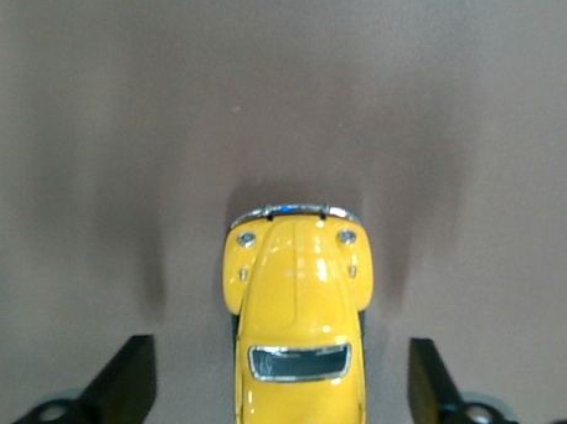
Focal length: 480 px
**Question:** What left/right and up/down correction puts the car at 297,278 dead ahead of the jaws? Answer in a sentence.
**Answer:** The offset is 0.5 centimetres to the right and 3.5 centimetres up.

